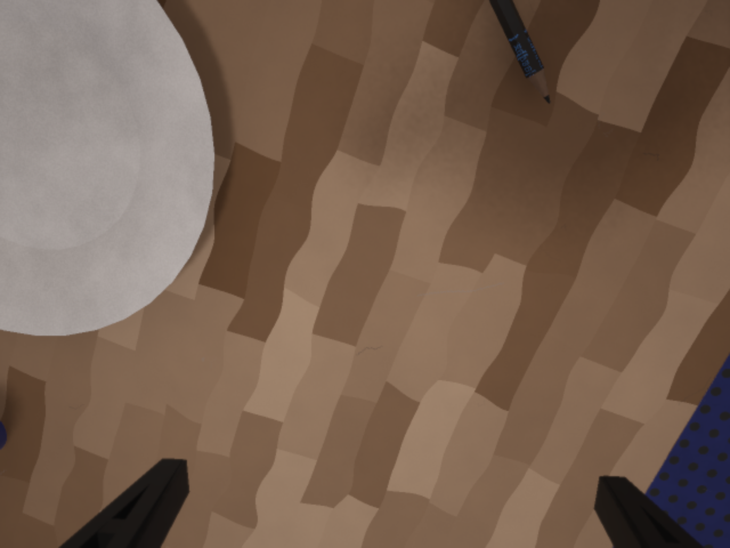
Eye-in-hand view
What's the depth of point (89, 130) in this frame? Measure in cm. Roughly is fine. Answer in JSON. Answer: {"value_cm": 23}
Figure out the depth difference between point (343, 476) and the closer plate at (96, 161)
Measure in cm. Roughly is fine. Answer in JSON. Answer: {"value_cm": 4}
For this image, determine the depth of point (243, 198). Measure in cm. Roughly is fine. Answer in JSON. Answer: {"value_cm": 24}
